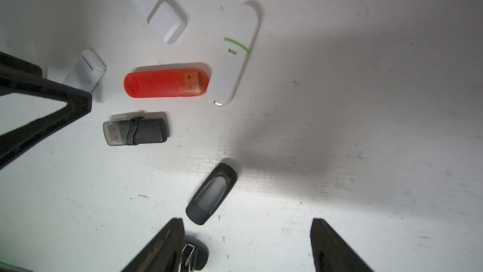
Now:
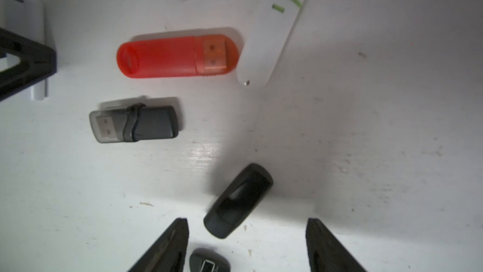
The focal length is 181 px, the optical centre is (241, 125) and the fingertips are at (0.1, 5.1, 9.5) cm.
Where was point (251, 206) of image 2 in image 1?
[223, 198]
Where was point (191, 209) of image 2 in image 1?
[176, 201]
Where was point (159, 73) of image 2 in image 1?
[153, 94]
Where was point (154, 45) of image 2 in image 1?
[149, 75]
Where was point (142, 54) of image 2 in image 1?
[141, 81]
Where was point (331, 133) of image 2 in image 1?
[279, 140]
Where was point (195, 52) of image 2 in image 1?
[178, 80]
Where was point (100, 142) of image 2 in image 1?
[110, 145]
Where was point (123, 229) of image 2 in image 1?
[125, 217]
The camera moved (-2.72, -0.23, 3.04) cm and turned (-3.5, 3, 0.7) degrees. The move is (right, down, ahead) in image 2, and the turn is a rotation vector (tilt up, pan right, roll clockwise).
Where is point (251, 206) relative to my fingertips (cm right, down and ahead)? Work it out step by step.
In image 1: (223, 198)
Lens distortion: small
With the camera's turn undone = (223, 198) rotated by (3.5, -3, -0.7) degrees = (215, 186)
Parallax in x = 215 - 251 = -36 px
Pixels from centre = 215 - 241 = -26 px
Depth = (focal length · move right - pixels from centre · move ahead) / parallax = (181 · (-2.72) - (-26) · 3.04) / (-36) = (-492.32 - (-79.04)) / (-36) = -413.28 / (-36) = 11.5 cm
Right of the camera ≈ 0.7 cm
Down from the camera ≈ 4.8 cm
Offset = (right, down, depth) - fingertips = (0.7, 4.8, 11.5) - (0.1, 5.1, 9.5) = (0.6, -0.3, 2.0) cm
Would closing now pinch that exact spot? no
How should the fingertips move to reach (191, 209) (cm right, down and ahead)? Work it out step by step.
In image 1: (176, 201)
Lens distortion: small
With the camera's turn undone = (176, 201) rotated by (3.5, -3, -0.7) degrees = (168, 191)
Parallax in x = 168 - 191 = -23 px
Pixels from centre = 168 - 241 = -73 px
Depth = (focal length · move right - pixels from centre · move ahead) / parallax = (181 · (-2.72) - (-73) · 3.04) / (-23) = (-492.32 - (-221.92)) / (-23) = -270.4 / (-23) = 11.8 cm
Right of the camera ≈ -3.2 cm
Down from the camera ≈ 5.0 cm
Offset = (right, down, depth) - fingertips = (-3.2, 5.0, 11.8) - (0.1, 5.1, 9.5) = (-3.3, -0.1, 2.3) cm
Would closing now pinch that exact spot? no
